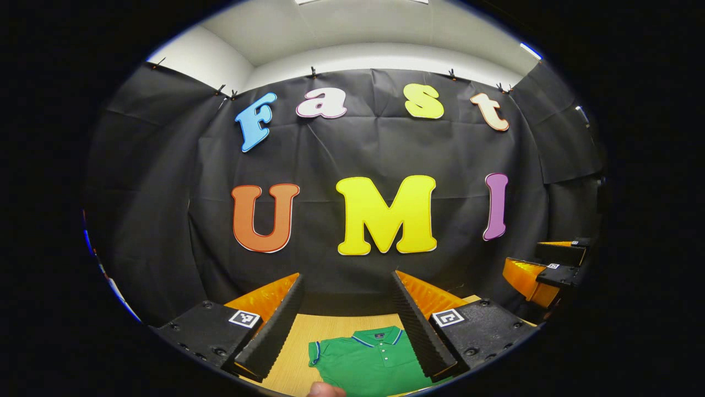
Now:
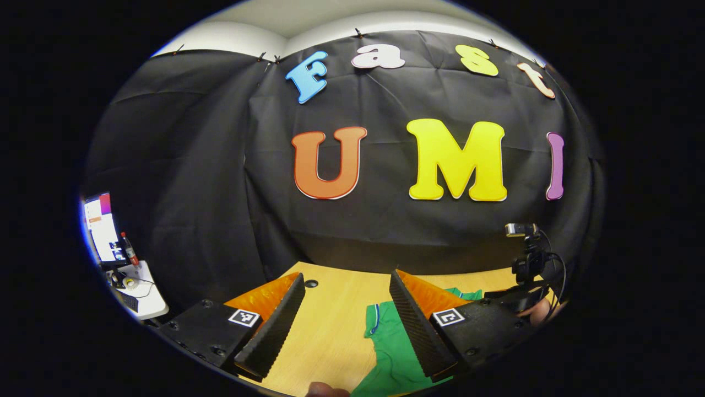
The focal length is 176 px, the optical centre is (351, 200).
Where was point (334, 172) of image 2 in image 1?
[268, 227]
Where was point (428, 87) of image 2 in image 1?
[362, 141]
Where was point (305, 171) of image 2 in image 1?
[242, 224]
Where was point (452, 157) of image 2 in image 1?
[379, 216]
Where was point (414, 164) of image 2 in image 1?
[342, 222]
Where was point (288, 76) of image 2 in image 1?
[237, 118]
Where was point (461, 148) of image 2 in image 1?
[389, 205]
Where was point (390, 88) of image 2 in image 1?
[326, 142]
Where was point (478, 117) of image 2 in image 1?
[409, 170]
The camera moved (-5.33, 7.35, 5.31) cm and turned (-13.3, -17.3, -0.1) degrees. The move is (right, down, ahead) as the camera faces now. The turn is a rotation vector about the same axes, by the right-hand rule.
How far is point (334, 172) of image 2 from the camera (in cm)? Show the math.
In image 1: (268, 227)
Lens distortion: too large to triangulate
Depth by eye ~ 59.4 cm
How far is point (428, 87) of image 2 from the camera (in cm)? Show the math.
In image 1: (362, 141)
Lens distortion: too large to triangulate
Depth by eye ~ 46.5 cm
